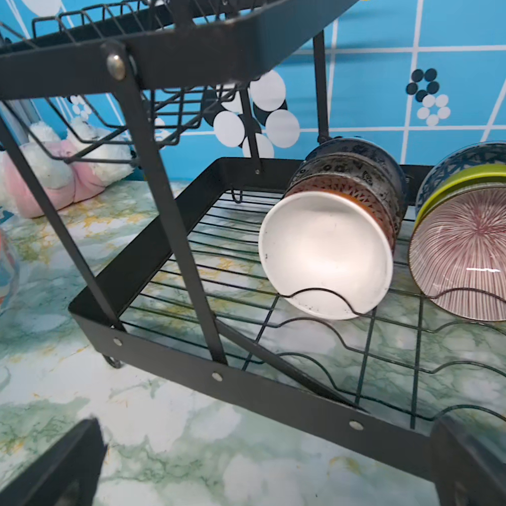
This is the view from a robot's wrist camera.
In the photo, the purplish ribbed bowl at (492, 257) is found to the right of the gripper.
In the photo, the blue-and-white patterned bowl at (487, 156) is found to the right of the gripper.
In the photo, the white bowl at (326, 257) is found to the right of the gripper.
The along-axis distance from the fingertips to the white bowl at (326, 257) works out to 23.0 cm.
The purplish ribbed bowl at (492, 257) appears at a camera distance of 29.0 cm.
To line the gripper up with the blue-and-white patterned bowl at (487, 156) in its own frame, it must move 2.2 cm up.
